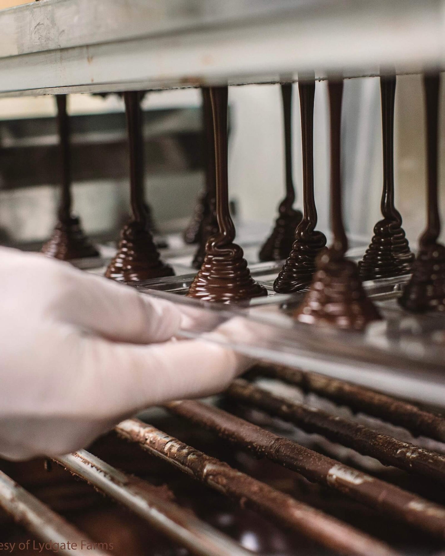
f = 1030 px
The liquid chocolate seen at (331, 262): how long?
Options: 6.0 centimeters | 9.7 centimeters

9.7 centimeters

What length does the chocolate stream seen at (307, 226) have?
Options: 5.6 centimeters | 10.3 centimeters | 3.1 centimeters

10.3 centimeters

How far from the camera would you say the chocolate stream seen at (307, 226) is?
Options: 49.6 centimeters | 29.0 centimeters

49.6 centimeters

